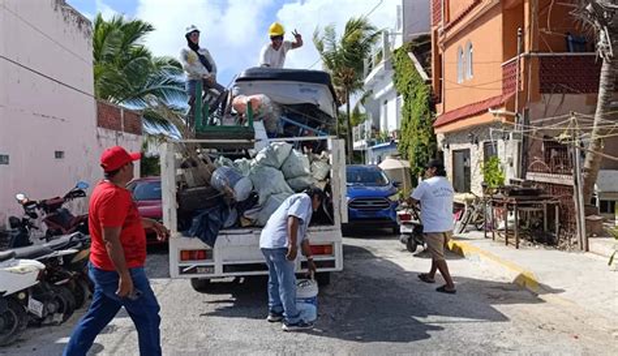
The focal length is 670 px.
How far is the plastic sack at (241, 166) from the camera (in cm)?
807.8
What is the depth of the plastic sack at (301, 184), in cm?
807.0
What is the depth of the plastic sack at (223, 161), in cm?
834.0
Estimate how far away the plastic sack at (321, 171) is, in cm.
824.2
